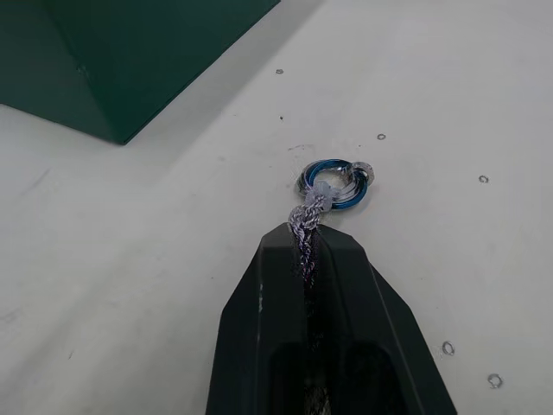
If you measured straight from the point at (337, 187) to the point at (191, 309) with a ruler, what would you get?
(A) 2.5 inches
(B) 1.1 inches
(C) 0.5 inches
=> (A) 2.5 inches
Check whether the point at (191, 309) lies at a greater depth than the point at (200, 102).
(A) Yes
(B) No
=> (B) No
the point at (222, 118) further from lens than the point at (393, 184)
(A) Yes
(B) No
=> (A) Yes
